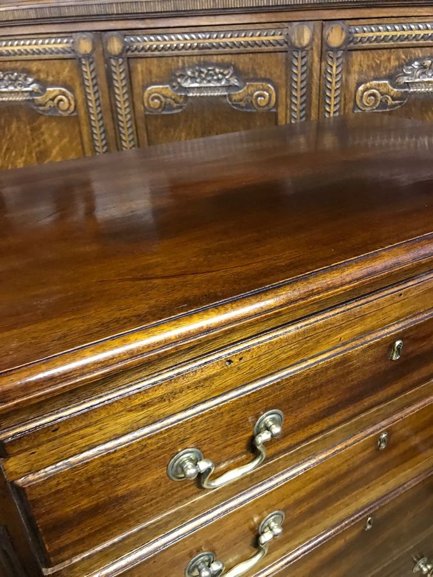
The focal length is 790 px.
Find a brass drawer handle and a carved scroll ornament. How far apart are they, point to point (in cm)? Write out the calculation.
Brass drawer handle: pixel (206, 467), depth ≈ 80.3 cm
Carved scroll ornament: pixel (210, 87), depth ≈ 138.8 cm
Difference across the image ≈ 53.6 cm
Depth difference = 138.8 - 80.3 = 58.5 cm
Total distance = √(difference across the image² + depth difference²) = √(53.6² + 58.5²) = 79.3 cm
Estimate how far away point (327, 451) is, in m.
0.896
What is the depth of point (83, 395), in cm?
75.0
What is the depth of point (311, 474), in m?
0.896
